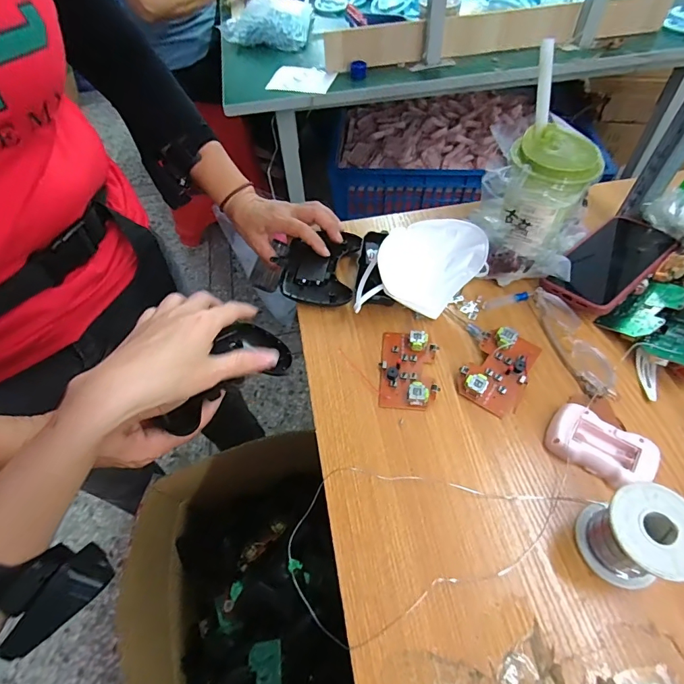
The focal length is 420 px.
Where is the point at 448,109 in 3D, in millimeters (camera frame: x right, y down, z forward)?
(359, -781, 1401)

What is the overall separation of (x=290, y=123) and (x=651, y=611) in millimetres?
971

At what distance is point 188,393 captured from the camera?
308 mm

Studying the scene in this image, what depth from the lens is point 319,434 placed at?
410 mm

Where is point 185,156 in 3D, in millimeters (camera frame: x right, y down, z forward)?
(-201, -238, 542)

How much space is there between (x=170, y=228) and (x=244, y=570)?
150.7 cm

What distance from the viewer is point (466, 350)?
1.502 feet

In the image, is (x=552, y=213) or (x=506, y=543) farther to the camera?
(x=552, y=213)

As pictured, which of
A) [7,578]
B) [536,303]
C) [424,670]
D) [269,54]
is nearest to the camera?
[7,578]

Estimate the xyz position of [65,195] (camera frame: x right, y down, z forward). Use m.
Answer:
(-0.235, -0.125, 0.361)

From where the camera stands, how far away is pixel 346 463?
1.286ft

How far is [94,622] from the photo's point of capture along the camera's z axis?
3.195 ft

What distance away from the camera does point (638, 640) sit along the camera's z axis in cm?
30.9

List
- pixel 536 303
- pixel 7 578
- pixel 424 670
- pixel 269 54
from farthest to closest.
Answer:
pixel 269 54 > pixel 536 303 > pixel 424 670 > pixel 7 578

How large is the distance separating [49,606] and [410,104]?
157.1 cm

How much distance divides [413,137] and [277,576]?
4.141 feet

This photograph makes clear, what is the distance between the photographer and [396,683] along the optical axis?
301 millimetres

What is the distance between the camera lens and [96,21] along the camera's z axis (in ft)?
1.454

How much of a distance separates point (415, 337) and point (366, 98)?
64.9 cm

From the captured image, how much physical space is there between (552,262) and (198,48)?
1262 millimetres

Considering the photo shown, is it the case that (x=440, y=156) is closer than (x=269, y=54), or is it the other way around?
(x=269, y=54)

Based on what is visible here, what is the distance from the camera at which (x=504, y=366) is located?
1.418ft

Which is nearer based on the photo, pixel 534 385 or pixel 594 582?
pixel 594 582
